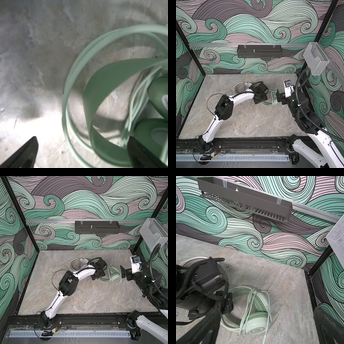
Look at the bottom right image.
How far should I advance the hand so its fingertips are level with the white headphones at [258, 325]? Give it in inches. 5.4 in along the approach axis.
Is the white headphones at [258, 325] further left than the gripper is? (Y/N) Y
